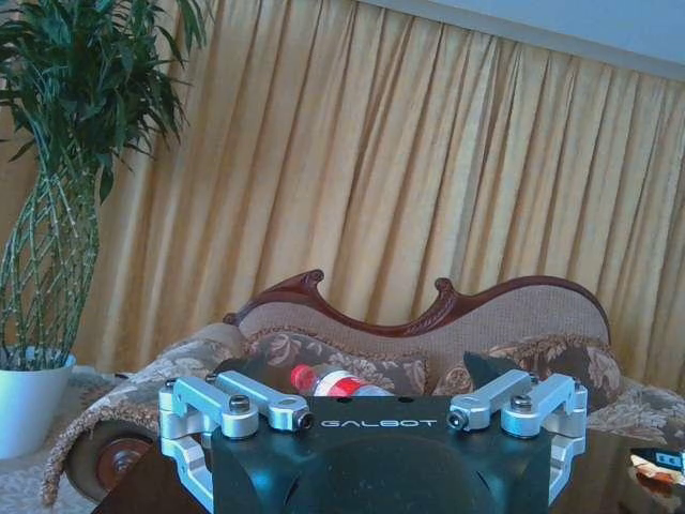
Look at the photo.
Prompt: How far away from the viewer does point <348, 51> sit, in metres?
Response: 2.305 metres

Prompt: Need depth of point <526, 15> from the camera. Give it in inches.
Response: 79.3 inches

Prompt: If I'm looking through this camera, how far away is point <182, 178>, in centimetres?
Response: 226.5 centimetres

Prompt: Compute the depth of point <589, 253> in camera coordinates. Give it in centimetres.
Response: 243.2 centimetres

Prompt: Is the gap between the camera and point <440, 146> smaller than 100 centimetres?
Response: nope

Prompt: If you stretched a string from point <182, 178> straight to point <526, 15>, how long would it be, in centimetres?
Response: 190.9 centimetres

